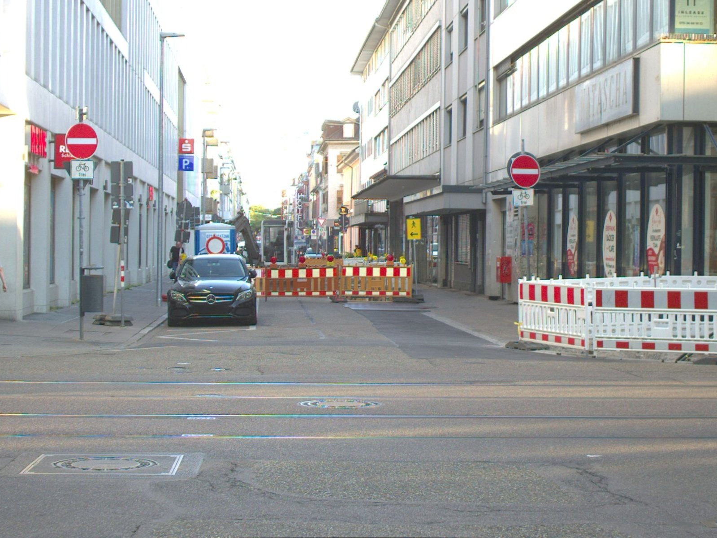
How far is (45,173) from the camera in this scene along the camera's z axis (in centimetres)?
3062

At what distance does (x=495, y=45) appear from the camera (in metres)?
48.2

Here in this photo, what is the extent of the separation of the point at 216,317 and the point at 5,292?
19.6 ft

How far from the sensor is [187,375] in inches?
761

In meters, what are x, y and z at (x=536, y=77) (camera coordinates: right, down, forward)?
(4.77, -5.09, 41.12)

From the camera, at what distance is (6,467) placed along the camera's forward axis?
35.3 ft

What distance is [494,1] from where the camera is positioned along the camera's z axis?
49.4 metres

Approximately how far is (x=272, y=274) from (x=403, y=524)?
121ft

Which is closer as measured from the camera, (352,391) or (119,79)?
(352,391)

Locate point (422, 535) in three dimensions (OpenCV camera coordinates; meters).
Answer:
(0.35, 1.45, 8.43)

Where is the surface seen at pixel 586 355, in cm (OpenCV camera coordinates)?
(360, 136, 2433)

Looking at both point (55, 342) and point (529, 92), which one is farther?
point (529, 92)

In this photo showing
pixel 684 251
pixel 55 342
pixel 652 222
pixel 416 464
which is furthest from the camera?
pixel 652 222

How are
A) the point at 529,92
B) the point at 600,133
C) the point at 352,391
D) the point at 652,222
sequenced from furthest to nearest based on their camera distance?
the point at 529,92 → the point at 600,133 → the point at 652,222 → the point at 352,391

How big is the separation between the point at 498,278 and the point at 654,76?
19465 millimetres

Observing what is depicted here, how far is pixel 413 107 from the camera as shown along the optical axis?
77.3 m

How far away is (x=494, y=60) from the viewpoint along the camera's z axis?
1893 inches

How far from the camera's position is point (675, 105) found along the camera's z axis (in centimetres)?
2605

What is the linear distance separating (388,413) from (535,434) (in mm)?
1816

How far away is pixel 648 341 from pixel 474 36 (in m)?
30.4

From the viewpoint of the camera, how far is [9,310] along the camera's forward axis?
84.4ft

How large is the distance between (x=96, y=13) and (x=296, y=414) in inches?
1030

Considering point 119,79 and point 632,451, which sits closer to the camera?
point 632,451
